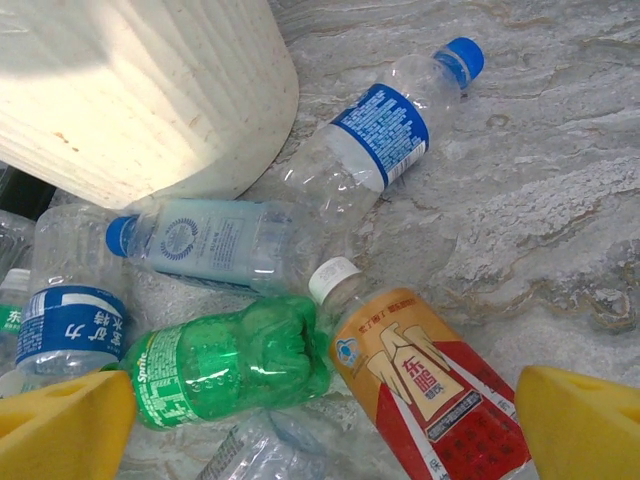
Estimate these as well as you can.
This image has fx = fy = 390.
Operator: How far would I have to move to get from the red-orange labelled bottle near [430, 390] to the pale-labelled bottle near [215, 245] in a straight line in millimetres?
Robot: 144
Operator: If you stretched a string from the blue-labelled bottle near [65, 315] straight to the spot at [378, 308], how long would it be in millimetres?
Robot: 208
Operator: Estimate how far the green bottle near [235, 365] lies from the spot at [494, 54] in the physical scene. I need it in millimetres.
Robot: 285
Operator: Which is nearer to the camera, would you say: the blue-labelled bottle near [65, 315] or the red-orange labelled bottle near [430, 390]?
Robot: red-orange labelled bottle
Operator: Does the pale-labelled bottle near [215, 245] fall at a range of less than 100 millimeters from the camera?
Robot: no
